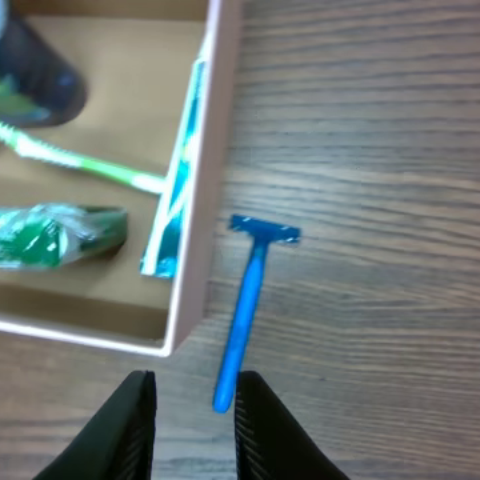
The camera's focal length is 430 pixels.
Query: What forward advance puts the fingertips level with the green packet at pixel 44,235?
Result: about 10.4 cm
Query: In which lateral direction, left or right, does the blue razor at pixel 268,232 sit relative to the gripper?
Result: right
Query: In the left-right direction, how far is the green packet at pixel 44,235 from the fingers?
Result: 6.4 cm to the left
Query: Along the gripper's pointing direction, how far is the fingertip plane from the blue razor at pixel 268,232?
Result: about 16.7 cm
